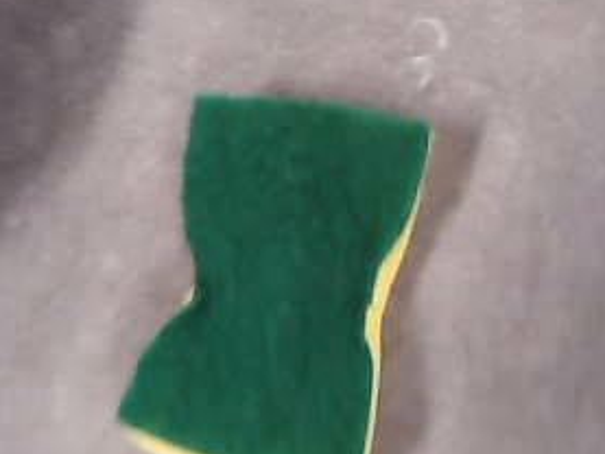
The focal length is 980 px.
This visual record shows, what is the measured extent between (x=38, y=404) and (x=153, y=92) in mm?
105

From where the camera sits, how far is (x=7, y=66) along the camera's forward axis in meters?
0.328

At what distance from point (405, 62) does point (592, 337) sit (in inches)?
3.82

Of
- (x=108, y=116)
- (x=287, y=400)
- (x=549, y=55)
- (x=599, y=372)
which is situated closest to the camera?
(x=287, y=400)

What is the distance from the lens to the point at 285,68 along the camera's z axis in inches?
12.20

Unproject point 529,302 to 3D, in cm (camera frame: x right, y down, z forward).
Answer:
(6.2, 2.1, 27.5)

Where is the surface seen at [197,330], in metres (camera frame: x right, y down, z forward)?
(-0.028, 0.028, 0.262)

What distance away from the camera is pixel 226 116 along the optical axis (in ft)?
0.890

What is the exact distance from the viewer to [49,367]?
296mm

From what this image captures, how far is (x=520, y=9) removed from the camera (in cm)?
30.0

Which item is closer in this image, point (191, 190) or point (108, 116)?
point (191, 190)

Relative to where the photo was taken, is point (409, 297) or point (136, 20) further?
point (136, 20)

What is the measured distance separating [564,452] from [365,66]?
126mm

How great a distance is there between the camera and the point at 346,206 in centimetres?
25.8

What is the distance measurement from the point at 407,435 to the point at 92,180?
12.7 cm

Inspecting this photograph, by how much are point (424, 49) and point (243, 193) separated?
77mm

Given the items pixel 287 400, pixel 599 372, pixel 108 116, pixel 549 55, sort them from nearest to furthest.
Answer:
pixel 287 400, pixel 599 372, pixel 549 55, pixel 108 116

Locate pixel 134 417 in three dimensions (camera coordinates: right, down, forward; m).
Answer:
(-0.044, 0.050, 0.253)

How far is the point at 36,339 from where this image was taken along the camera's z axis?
0.983 feet

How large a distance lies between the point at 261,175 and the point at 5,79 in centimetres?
11.4

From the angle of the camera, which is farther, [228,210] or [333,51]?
[333,51]

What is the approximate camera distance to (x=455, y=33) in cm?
30.2

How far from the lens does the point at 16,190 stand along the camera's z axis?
31.5cm
